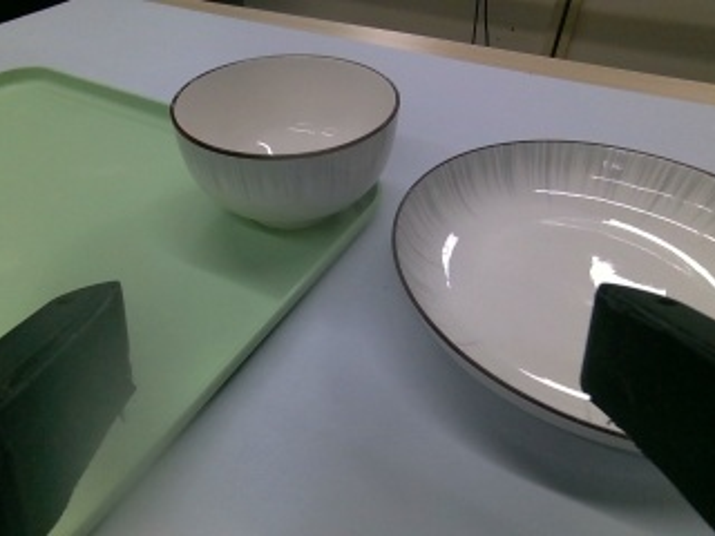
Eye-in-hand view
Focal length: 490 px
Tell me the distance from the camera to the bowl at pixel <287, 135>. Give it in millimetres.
Somewhere near 296 millimeters.

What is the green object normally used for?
Carrying food and dishes

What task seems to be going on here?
Possibly moving dishes onto or off a tray

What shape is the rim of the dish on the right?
Round

